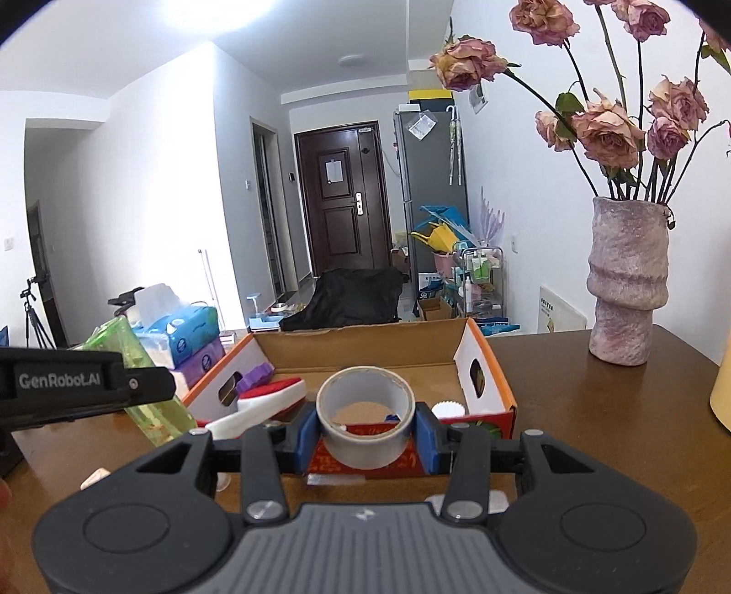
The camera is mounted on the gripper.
I'd like to know which is nearer the camera: the spot at 265,93 or the spot at 528,301. Answer: The spot at 528,301.
So how far away from us is the spot at 533,115 in this picture? (Unit: feet) Answer: Roughly 3.5 ft.
How far does the camera sit from the spot at 209,209? (Unit: feet) Answer: Roughly 8.0 ft.
